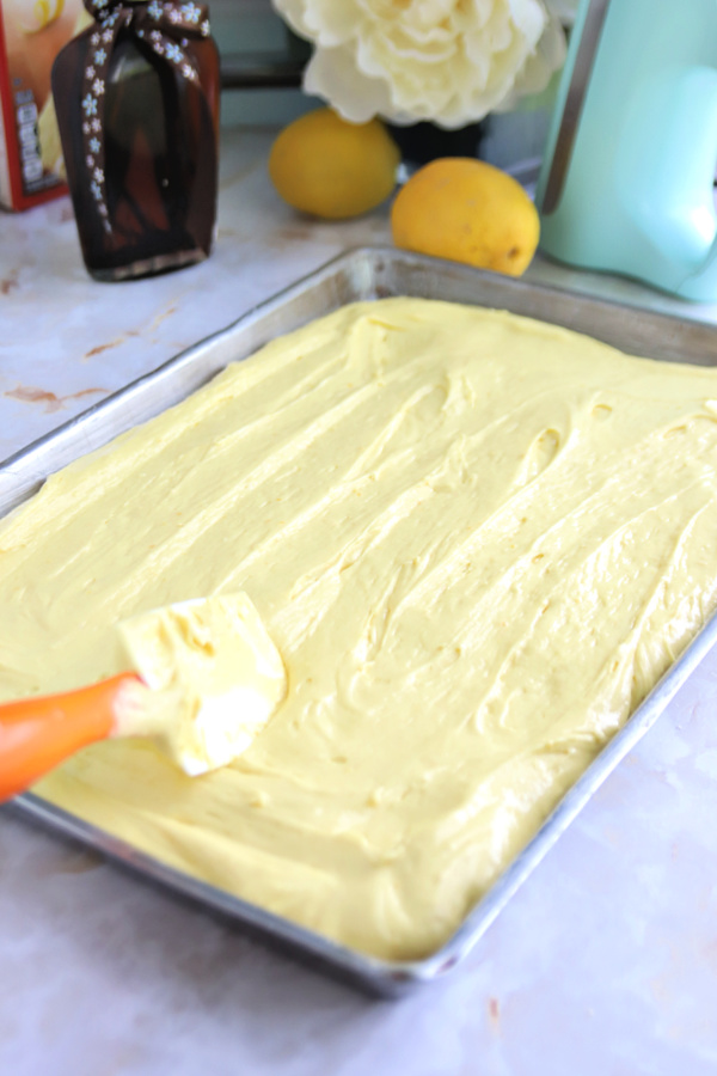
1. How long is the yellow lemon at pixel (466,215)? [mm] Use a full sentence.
The longest measurement of the yellow lemon at pixel (466,215) is around 78 mm.
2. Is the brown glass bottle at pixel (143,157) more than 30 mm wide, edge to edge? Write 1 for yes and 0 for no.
1
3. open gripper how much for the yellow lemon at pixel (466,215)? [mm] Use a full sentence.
Edge to edge, the yellow lemon at pixel (466,215) spans 55 mm.
